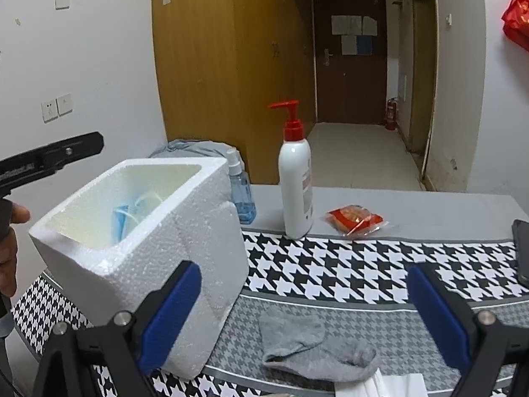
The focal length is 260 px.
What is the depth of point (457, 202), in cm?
44.7
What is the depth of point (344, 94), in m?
3.595
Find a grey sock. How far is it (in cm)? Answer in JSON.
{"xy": [315, 348], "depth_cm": 21.4}
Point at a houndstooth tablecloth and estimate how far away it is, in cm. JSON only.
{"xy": [345, 265], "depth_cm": 33.6}
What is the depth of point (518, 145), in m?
1.010
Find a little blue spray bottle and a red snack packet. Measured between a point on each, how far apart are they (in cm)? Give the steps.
Little blue spray bottle: at (241, 193), depth ≈ 41.5 cm
Red snack packet: at (355, 220), depth ≈ 38.7 cm
Offset across the image ≈ 18.4 cm
Depth offset = 41.5 − 38.7 = 2.8 cm
Total distance = √(offset across the image² + depth offset²) = √(18.4² + 2.8²) = 18.6 cm
